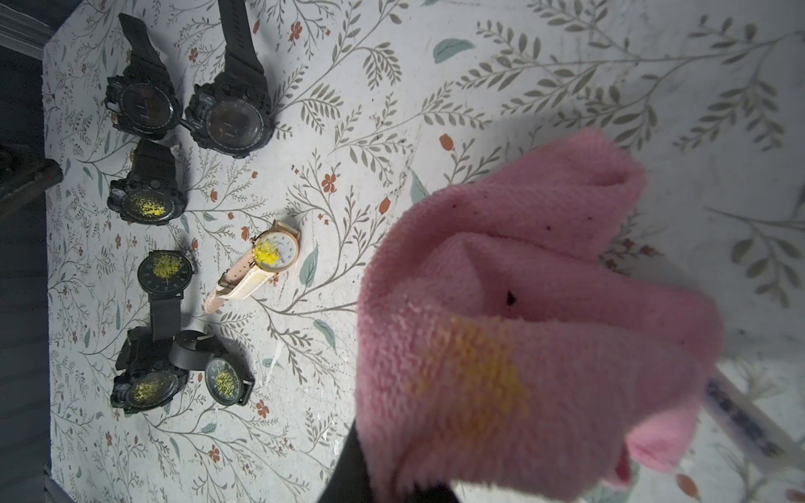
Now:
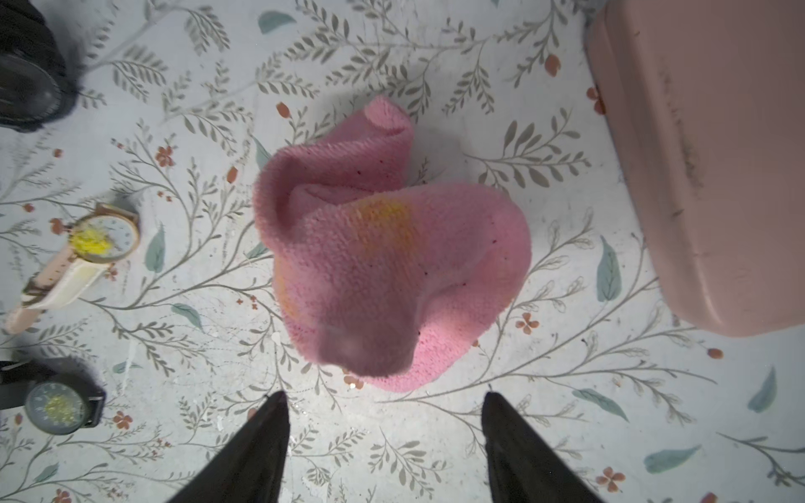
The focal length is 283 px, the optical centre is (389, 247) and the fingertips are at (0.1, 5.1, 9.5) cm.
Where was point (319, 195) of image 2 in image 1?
[477, 249]
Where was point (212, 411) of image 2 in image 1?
[332, 433]
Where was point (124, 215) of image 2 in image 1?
[291, 232]
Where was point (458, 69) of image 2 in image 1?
[713, 87]
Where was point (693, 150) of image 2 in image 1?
out of view
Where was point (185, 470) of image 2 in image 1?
[301, 477]
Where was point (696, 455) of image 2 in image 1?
out of view
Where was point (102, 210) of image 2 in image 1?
[277, 227]
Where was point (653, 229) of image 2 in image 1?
out of view
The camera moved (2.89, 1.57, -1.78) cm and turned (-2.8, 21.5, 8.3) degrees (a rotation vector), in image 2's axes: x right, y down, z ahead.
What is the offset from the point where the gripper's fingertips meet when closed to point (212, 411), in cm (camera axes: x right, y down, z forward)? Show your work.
Same point in image 1: (332, 433)
Lens distortion: small
Corrected for the turn = (332, 433) rotated by (2.8, -21.5, -8.3) degrees = (243, 453)
Shift in y = 453 - 411 = 42 px
Pixels from centre = 453 - 247 = 206 px
Depth = (focal length × move down - pixels from centre × move ahead) / shift = (283 × 1.57 - 206 × (-1.78)) / 42 = (444.31 - (-366.68)) / 42 = 810.99 / 42 = 19.3 cm
Right of the camera ≈ -12.1 cm
Down from the camera ≈ 10.5 cm
From the fingertips = (right, down, depth) - fingertips = (-12.1, 10.5, 19.3) - (0.1, 5.1, 9.5) = (-12.2, 5.4, 9.8) cm
Between the fingers? no
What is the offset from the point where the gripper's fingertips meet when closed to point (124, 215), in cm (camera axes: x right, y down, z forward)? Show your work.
Same point in image 1: (291, 232)
Lens distortion: small, but non-square pixels can throw off triangulation
Depth ≈ 18.3 cm
Right of the camera ≈ -17.2 cm
Down from the camera ≈ -1.9 cm
From the fingertips = (right, down, depth) - fingertips = (-17.2, -1.9, 18.3) - (0.1, 5.1, 9.5) = (-17.3, -7.0, 8.8) cm
Between the fingers? no
